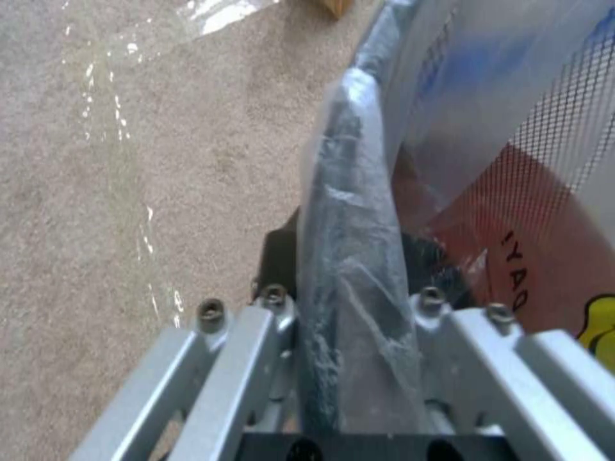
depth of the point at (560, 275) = 20.6 cm.
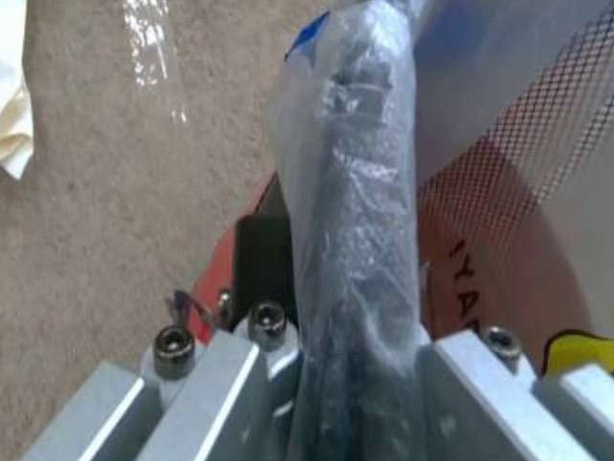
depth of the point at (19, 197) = 35.7 cm.
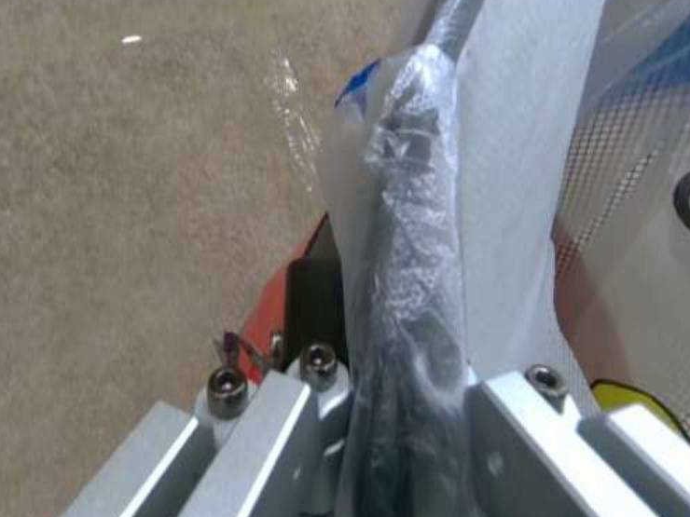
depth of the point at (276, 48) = 57.7 cm.
